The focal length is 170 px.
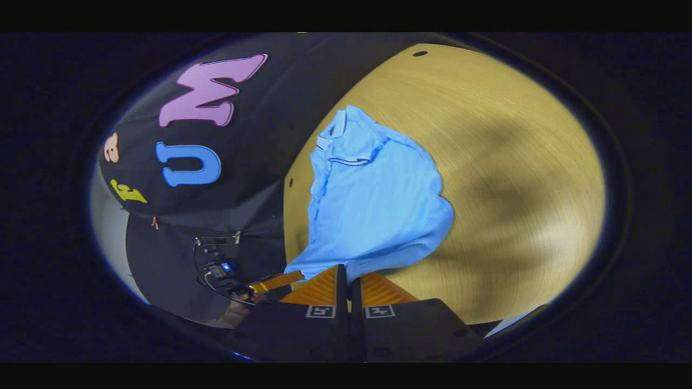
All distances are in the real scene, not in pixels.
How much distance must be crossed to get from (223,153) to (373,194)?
0.641 metres

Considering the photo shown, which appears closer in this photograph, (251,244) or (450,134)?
(450,134)

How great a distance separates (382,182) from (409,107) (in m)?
0.183

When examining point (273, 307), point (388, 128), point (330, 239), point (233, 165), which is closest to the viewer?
point (273, 307)

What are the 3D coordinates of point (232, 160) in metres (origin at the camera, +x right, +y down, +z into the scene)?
(-0.506, -0.236, 0.554)

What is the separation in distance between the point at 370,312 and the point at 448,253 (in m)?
0.158

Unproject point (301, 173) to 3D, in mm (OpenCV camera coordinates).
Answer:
(-187, -160, 652)

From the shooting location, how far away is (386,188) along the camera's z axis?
0.268 meters

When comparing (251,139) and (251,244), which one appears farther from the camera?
(251,244)

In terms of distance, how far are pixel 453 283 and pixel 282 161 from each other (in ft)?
2.716

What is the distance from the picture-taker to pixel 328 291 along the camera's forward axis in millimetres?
95

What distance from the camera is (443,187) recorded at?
0.617ft

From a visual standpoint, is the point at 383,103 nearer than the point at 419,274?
No

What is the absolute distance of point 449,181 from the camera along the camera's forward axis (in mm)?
180

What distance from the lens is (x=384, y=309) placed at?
0.219 feet

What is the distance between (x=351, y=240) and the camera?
0.312 meters

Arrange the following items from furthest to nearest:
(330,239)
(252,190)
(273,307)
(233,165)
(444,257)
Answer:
(252,190)
(233,165)
(330,239)
(444,257)
(273,307)

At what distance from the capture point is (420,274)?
7.74 inches

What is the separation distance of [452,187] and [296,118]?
581mm

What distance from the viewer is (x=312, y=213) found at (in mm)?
466

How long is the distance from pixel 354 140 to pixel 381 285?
354 mm

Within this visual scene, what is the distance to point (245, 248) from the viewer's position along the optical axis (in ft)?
2.777

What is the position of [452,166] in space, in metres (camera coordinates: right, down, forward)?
(0.142, -0.063, 0.176)
